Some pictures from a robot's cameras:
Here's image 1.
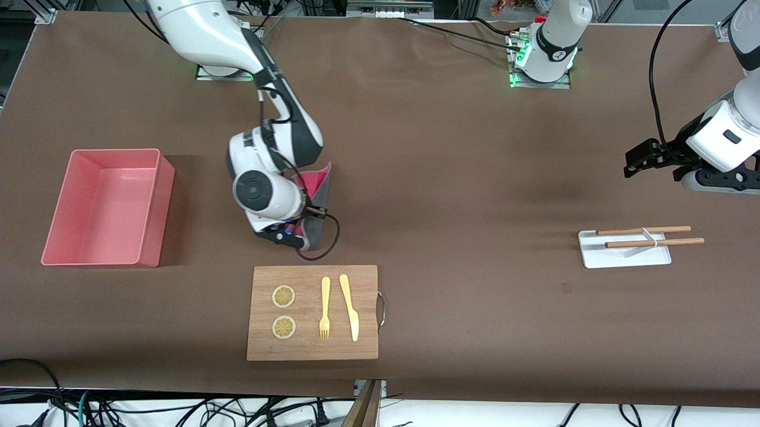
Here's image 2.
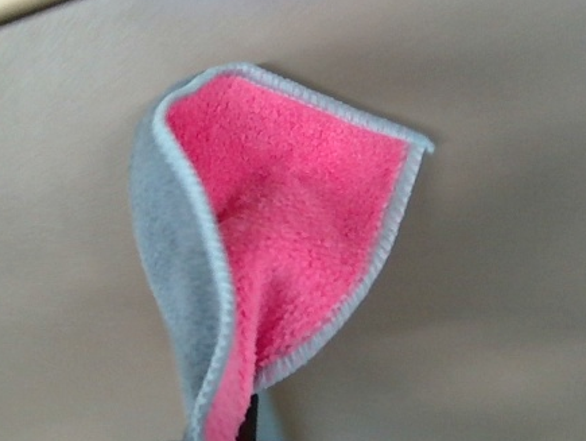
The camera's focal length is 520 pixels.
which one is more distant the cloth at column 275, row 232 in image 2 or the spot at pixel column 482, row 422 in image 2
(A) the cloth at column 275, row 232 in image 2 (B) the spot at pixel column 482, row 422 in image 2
B
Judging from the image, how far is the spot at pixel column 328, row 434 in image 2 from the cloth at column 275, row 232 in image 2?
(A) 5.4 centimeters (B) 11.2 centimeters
B
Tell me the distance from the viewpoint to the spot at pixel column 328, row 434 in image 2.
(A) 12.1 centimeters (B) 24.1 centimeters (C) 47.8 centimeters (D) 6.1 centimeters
B
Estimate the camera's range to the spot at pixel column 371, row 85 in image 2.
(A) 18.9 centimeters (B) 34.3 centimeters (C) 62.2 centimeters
A
